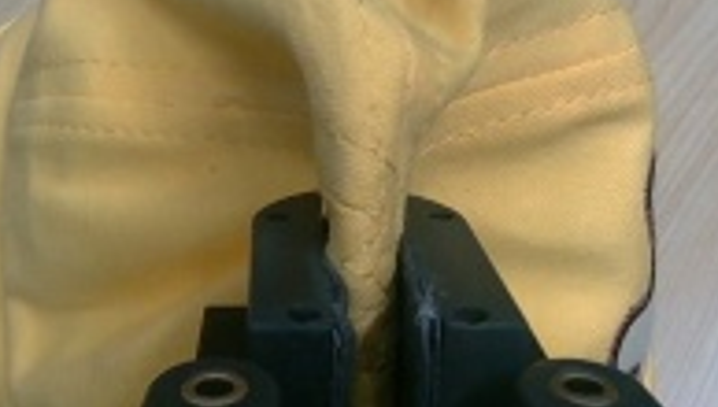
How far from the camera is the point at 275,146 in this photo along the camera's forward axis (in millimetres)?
128

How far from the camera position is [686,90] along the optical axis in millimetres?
426

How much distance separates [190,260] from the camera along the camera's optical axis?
0.131 meters

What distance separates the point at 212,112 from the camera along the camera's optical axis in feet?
0.413

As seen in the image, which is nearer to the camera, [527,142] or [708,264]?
[527,142]

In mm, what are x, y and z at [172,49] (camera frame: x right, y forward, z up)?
(-30, 125, 24)

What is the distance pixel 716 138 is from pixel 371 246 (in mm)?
364

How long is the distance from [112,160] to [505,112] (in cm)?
6.6

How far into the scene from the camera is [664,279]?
0.374 meters

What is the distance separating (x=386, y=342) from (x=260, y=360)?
2.0 centimetres

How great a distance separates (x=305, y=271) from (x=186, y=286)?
0.047 meters

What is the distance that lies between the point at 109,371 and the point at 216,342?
0.046 metres

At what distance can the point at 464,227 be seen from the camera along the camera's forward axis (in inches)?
4.11

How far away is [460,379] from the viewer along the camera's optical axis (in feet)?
0.267

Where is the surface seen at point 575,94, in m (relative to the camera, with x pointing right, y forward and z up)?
(0.035, 0.137, 0.018)

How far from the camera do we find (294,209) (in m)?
0.112

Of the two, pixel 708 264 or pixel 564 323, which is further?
pixel 708 264

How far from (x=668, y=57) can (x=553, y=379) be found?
1.304ft

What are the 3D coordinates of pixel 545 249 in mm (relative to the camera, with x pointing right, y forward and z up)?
(31, 139, -8)

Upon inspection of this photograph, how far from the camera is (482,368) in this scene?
0.081m
